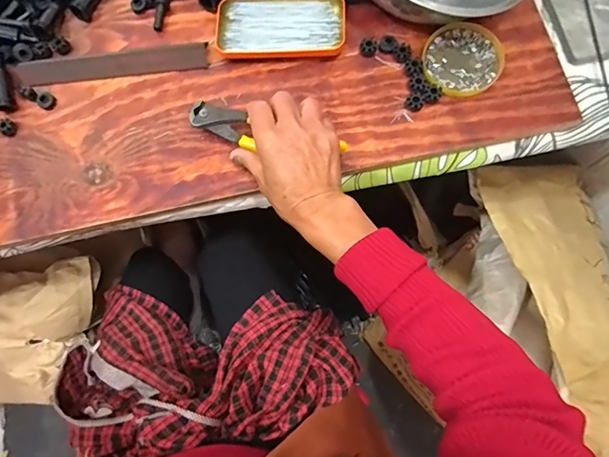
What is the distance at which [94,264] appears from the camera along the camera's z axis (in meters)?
0.774

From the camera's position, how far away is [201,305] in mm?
1195

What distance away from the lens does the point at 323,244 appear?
0.357 metres

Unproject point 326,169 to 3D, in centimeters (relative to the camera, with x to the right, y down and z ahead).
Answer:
(1.9, -5.3, 38.0)

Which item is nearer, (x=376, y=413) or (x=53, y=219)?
(x=53, y=219)

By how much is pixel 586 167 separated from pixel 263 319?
0.663 m

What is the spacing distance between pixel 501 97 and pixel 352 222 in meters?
0.240

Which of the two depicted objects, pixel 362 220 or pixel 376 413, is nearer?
pixel 362 220

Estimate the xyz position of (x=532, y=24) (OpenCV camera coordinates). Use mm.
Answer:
(256, -229, 478)

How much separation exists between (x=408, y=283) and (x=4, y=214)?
1.418 feet

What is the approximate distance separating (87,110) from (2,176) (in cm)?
12.0

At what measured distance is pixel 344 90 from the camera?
46.8 centimetres

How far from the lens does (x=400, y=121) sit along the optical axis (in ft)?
1.493

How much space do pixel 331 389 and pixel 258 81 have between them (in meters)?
0.367

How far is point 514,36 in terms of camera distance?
1.563 ft

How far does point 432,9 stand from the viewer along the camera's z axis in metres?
0.447

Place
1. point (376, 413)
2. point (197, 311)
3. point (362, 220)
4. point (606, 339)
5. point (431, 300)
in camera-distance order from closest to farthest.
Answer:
point (431, 300) < point (362, 220) < point (606, 339) < point (376, 413) < point (197, 311)

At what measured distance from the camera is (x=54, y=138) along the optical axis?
1.548ft

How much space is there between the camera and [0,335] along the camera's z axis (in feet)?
2.724

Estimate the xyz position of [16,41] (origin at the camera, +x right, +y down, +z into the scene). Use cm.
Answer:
(-33.8, -21.9, 47.7)

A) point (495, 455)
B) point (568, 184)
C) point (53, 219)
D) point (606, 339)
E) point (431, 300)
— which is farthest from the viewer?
point (568, 184)

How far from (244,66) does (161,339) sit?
389 millimetres

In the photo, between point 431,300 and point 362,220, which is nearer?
point 431,300
